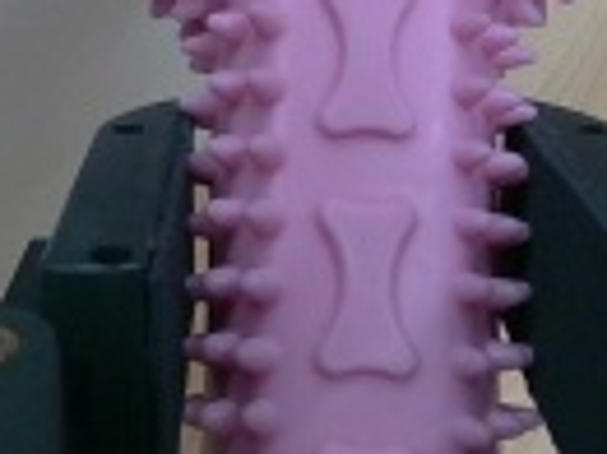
- Which of the spot at (x=155, y=391) and the spot at (x=81, y=136) is at the greater distance from the camera?
- the spot at (x=81, y=136)
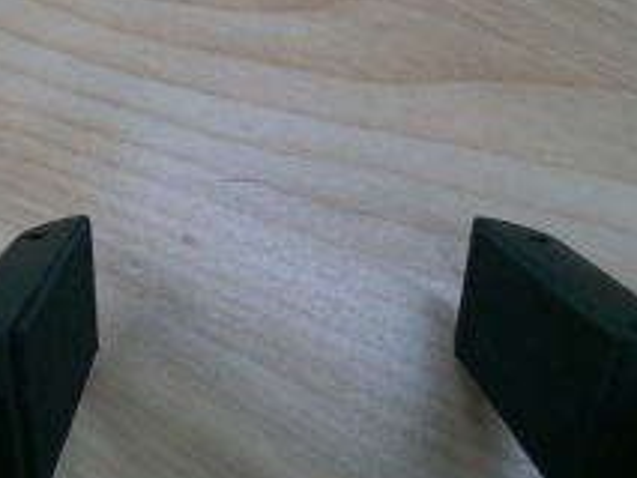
- Which of the spot at (x=462, y=34) and the spot at (x=339, y=359) is at the greater distance from the camera?
- the spot at (x=462, y=34)
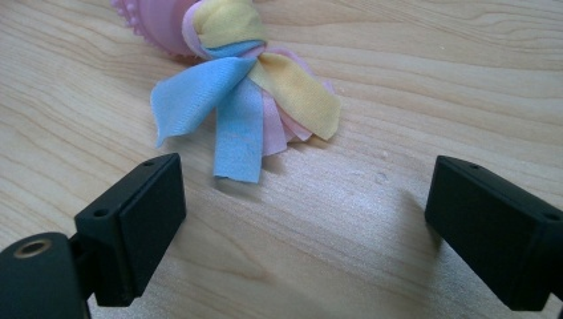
- Which of the spot at (x=300, y=146) and the spot at (x=397, y=27) is at the greater distance from the camera?
- the spot at (x=397, y=27)
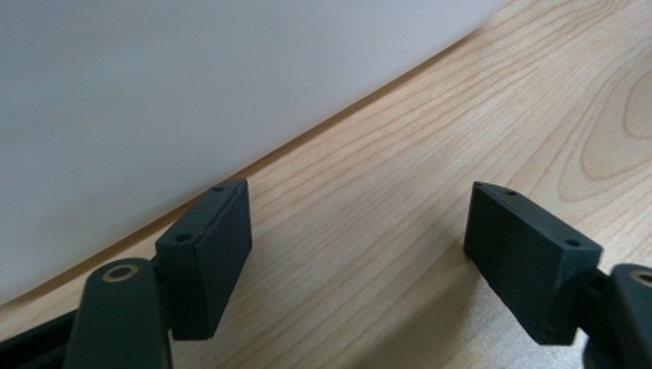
- Which of the spot at (x=589, y=54) and the spot at (x=285, y=89) is at the greater distance from the camera?
- the spot at (x=589, y=54)
